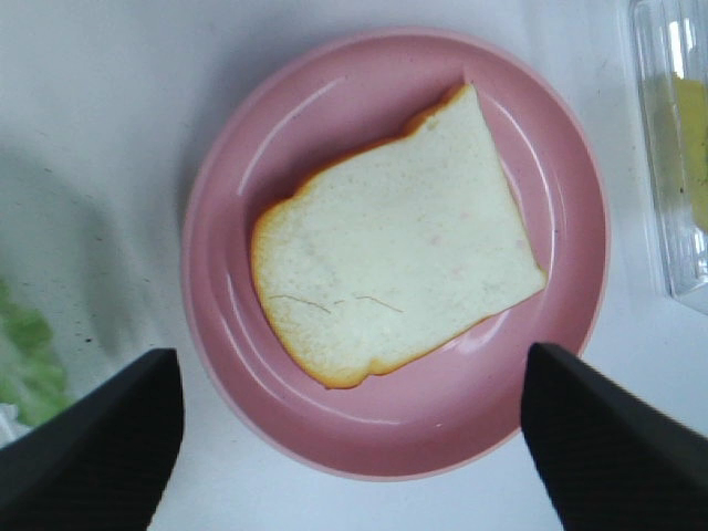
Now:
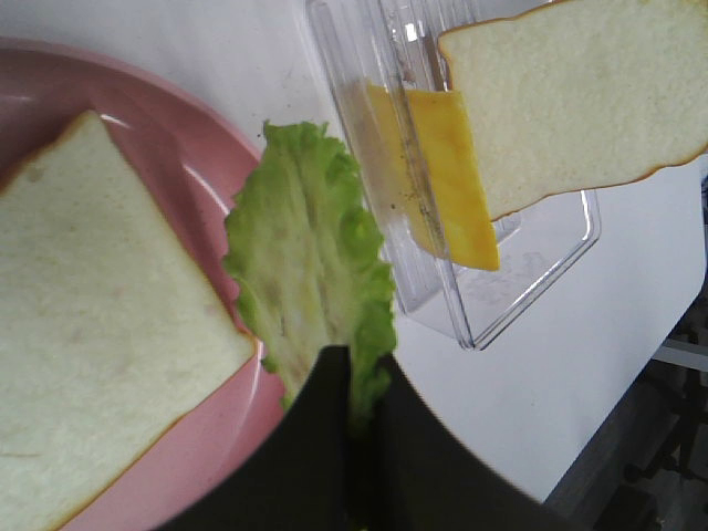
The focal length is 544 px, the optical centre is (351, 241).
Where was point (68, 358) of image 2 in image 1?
[427, 254]
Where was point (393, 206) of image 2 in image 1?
[681, 190]
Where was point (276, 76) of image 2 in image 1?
[593, 67]
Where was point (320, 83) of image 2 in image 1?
[629, 75]
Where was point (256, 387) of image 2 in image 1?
[539, 314]
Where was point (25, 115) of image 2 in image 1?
[424, 87]
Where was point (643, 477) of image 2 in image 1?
out of view
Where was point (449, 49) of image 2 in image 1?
out of view
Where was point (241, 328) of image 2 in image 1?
[539, 264]
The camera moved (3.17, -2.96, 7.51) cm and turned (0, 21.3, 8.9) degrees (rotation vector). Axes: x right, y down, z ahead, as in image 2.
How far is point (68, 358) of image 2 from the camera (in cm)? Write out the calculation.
Match in image 1: (427, 254)
Lens distortion: small
Without the rotation = (427, 254) rotated by (0, -21.3, -8.9) degrees = (224, 258)
Parallax in x = 224 - 68 = 156 px
Pixels from centre = 224 - 351 = -127 px
Depth = (focal length · move right - pixels from centre · move ahead) / parallax = (544 · 3.17 - (-127) · 7.51) / 156 = (1724.48 - (-953.77)) / 156 = 2678.25 / 156 = 17.2 cm
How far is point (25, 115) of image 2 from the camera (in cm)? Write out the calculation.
Match in image 1: (424, 87)
Lens distortion: small
Without the rotation = (424, 87) rotated by (0, -21.3, -8.9) degrees = (194, 89)
Parallax in x = 194 - 25 = 169 px
Pixels from centre = 194 - 351 = -157 px
Depth = (focal length · move right - pixels from centre · move ahead) / parallax = (544 · 3.17 - (-157) · 7.51) / 169 = (1724.48 - (-1179.07)) / 169 = 2903.55 / 169 = 17.2 cm
